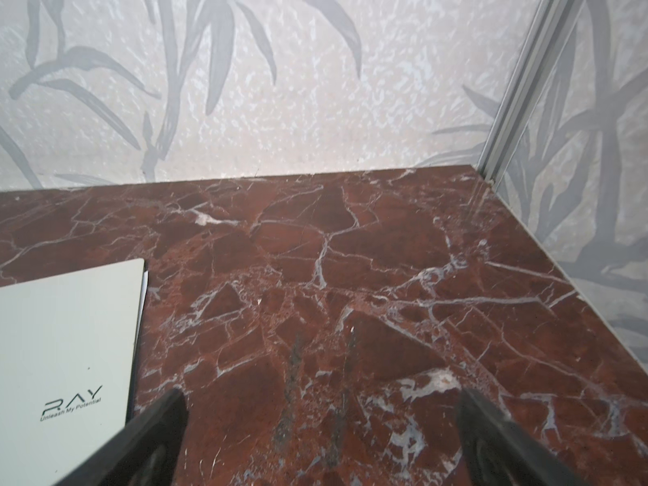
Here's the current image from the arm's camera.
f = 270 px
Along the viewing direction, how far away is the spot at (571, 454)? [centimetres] 20.1 cm.
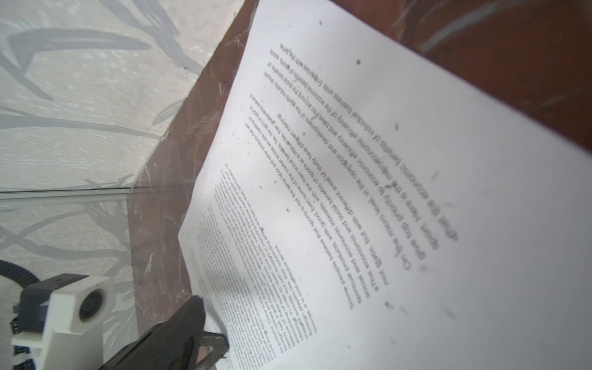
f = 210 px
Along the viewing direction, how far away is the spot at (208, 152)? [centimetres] 21.8 cm.
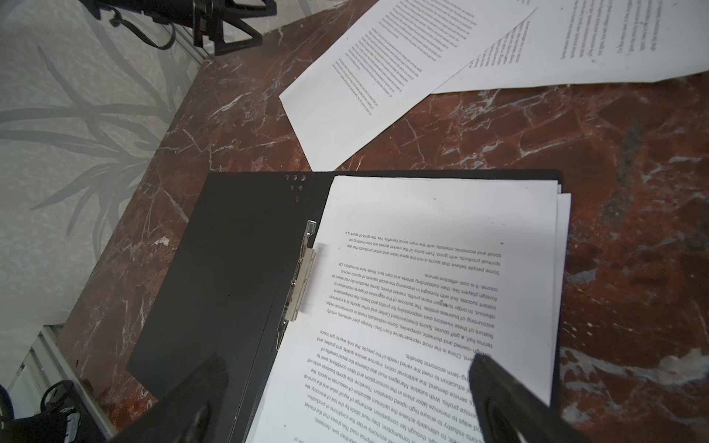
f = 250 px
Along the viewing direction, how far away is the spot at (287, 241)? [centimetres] 30.8 cm.
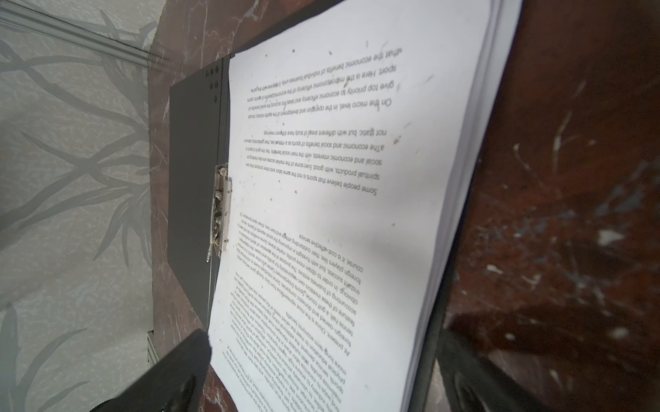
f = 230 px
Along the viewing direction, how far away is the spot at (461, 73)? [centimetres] 8.6 cm.
